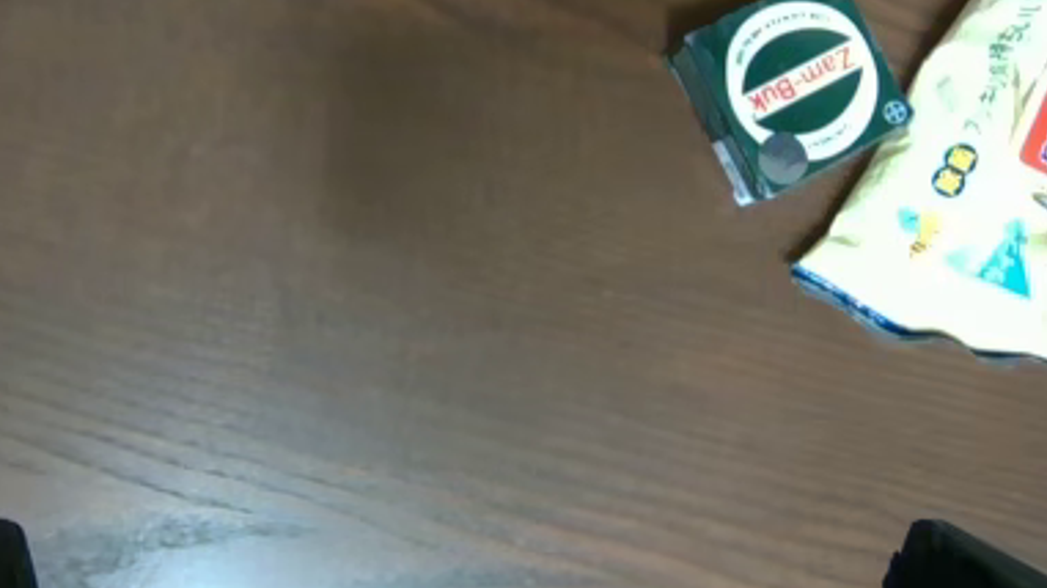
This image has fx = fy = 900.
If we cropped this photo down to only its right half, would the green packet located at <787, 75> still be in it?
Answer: yes
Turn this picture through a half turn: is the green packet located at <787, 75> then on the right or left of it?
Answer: left
